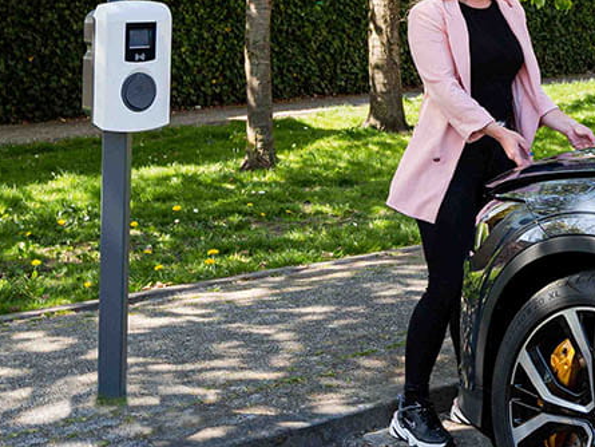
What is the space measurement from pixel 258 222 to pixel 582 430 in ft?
20.1

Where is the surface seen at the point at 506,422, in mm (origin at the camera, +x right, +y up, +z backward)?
(561, -537, -4435)

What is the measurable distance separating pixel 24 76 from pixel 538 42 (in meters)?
11.1

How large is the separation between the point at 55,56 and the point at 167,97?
12.9m

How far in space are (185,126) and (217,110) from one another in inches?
131

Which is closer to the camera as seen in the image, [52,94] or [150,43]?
[150,43]

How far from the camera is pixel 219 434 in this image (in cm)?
533

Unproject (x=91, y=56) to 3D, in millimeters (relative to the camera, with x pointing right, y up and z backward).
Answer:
(-651, 532, -5415)

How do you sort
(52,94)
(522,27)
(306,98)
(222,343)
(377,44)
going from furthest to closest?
1. (306,98)
2. (52,94)
3. (377,44)
4. (222,343)
5. (522,27)

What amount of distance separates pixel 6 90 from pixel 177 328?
11.1 m

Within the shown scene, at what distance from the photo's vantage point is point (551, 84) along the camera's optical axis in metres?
22.9

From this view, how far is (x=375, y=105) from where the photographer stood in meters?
15.2

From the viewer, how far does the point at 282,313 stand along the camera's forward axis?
7241 mm

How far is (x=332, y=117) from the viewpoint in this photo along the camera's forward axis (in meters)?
16.8

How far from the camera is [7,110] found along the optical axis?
17720 mm

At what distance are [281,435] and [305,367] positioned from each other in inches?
34.8

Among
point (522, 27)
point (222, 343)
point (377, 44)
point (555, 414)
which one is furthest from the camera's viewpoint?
point (377, 44)

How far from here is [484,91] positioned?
5258mm

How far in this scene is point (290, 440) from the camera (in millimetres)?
5367

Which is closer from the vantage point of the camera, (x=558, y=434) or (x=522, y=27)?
(x=558, y=434)

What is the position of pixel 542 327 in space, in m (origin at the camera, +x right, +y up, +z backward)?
(0.64, -0.27, -4.28)

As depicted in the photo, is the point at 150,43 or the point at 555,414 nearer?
the point at 555,414

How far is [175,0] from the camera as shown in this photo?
777 inches
